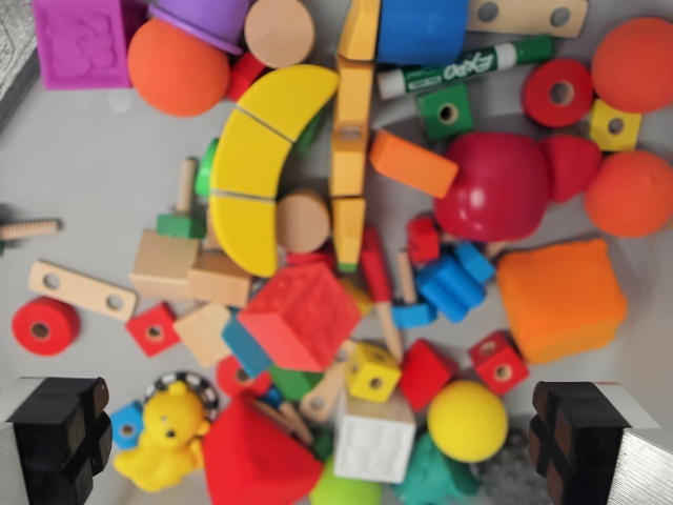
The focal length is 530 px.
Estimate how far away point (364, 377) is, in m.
0.42
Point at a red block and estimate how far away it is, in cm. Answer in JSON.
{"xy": [252, 458], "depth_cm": 40.9}
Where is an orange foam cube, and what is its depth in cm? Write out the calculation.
Position in the image: (561, 298)
Endpoints: (549, 246), (578, 352)
Span in pixels = √((578 − 549)² + (352 − 246)²) = 110 px
Real span ≈ 9.0 cm
Depth = focal length × real span / span in pixels = 530 × 9.0 / 110 = 43.4 cm
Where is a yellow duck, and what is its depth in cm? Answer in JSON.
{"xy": [168, 437], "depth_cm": 44.1}
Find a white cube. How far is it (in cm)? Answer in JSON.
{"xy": [375, 440], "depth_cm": 41.5}
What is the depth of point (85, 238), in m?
0.42
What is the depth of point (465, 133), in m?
0.37
